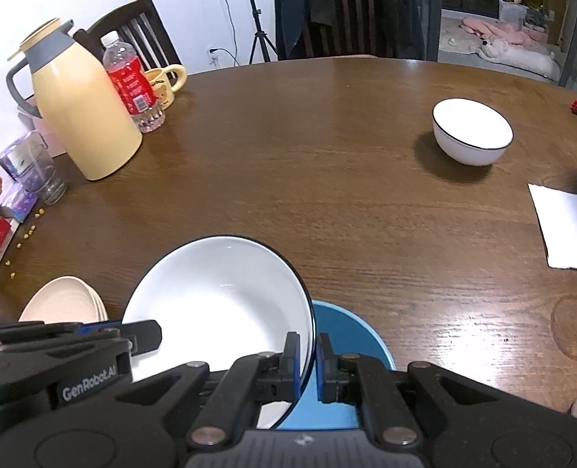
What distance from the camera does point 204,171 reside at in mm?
488

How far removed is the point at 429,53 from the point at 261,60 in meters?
1.058

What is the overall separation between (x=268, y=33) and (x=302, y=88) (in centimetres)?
133.4

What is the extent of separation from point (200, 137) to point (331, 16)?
902 millimetres

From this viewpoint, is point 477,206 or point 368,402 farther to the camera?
point 477,206

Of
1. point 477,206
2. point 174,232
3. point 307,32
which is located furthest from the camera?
point 307,32

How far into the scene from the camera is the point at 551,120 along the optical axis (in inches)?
17.73

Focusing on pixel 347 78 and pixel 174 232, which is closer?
pixel 174 232

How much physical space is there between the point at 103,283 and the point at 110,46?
415 mm

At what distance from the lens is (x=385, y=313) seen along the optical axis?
12.24 inches

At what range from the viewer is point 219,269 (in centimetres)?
17.6

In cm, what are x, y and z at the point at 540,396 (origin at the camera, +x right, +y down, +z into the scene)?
(25.3, 15.7, 22.3)

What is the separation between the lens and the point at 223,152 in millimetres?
507

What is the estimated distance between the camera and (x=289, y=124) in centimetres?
51.9

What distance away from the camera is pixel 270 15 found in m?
1.504

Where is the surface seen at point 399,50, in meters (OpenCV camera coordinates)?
(0.424, -0.746, 1.096)

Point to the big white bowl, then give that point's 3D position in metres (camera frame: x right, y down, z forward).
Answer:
(217, 311), at (-0.040, 0.043, 0.177)

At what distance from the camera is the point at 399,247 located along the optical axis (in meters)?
0.352

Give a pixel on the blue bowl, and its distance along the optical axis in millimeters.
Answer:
[349, 333], 244 millimeters
